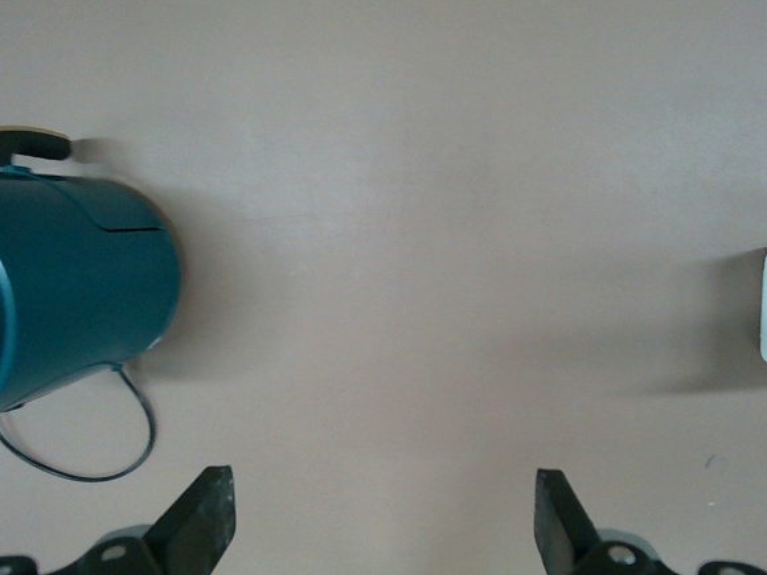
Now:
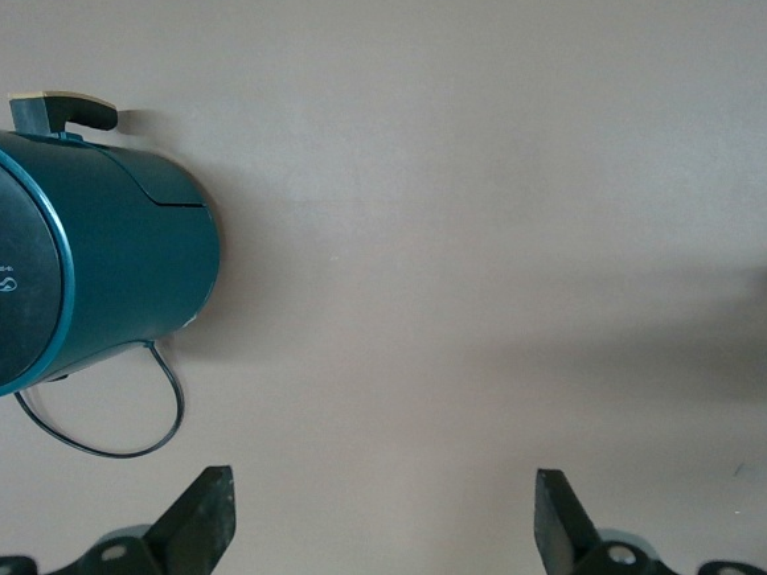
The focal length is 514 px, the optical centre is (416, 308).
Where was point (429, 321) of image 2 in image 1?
[390, 330]
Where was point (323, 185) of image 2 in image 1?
[277, 201]
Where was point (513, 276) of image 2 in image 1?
[471, 281]
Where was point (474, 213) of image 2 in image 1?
[427, 220]
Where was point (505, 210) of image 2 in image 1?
[458, 216]
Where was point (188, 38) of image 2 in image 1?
[136, 65]
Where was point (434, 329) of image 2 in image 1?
[396, 337]
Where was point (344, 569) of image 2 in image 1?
out of view
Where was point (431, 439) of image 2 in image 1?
[401, 446]
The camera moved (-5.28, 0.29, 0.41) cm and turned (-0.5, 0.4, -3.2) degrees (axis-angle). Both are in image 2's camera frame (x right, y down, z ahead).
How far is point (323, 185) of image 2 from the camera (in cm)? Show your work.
Match in image 1: (277, 201)
Lens distortion: small
Corrected for the turn = (277, 201) rotated by (0.5, -0.4, 3.2) degrees = (279, 188)
Disparity in x = 279 − 323 = -44 px
Pixels from centre = 279 − 416 = -137 px
Depth = (focal length × move right − pixels from centre × move ahead) ÷ disparity = (514 × (-5.28) − (-137) × 0.41) ÷ (-44) = (-2713.92 − (-56.17)) ÷ (-44) = -2657.75 ÷ (-44) = 60.4 cm
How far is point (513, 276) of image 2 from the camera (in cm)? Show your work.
Match in image 1: (471, 281)
Lens distortion: small
Corrected for the turn = (471, 281) rotated by (0.5, -0.4, 3.2) degrees = (469, 280)
Disparity in x = 469 − 513 = -44 px
Pixels from centre = 469 − 416 = 53 px
Depth = (focal length × move right − pixels from centre × move ahead) ÷ disparity = (514 × (-5.28) − 53 × 0.41) ÷ (-44) = (-2713.92 − 21.73) ÷ (-44) = -2735.65 ÷ (-44) = 62.2 cm
